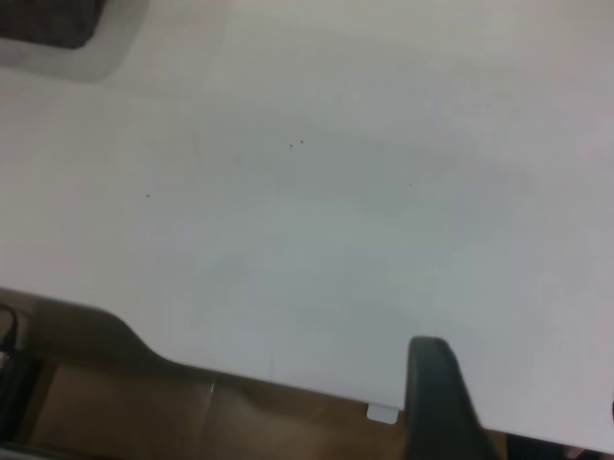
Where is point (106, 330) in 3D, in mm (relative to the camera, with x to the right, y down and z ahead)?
(-139, 68, 416)

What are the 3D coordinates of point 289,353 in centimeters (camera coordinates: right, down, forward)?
(-0.9, 8.1, 39.7)

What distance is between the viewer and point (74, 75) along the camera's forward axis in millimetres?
450

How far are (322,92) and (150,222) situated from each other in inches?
6.50

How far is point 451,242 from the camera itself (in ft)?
1.386

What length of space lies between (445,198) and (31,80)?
1.068ft

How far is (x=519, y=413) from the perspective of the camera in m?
0.390

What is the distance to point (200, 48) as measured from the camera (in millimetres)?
461

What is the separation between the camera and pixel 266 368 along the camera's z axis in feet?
1.291

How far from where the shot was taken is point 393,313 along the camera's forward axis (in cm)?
40.7

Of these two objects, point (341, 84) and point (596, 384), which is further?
point (341, 84)

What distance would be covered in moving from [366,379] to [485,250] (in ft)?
0.417

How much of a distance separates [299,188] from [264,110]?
0.069 meters

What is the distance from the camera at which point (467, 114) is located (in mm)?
452

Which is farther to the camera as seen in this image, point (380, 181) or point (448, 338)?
point (380, 181)

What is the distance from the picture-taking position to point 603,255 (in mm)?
423

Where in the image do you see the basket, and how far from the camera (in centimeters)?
(48,19), 40.8 centimeters
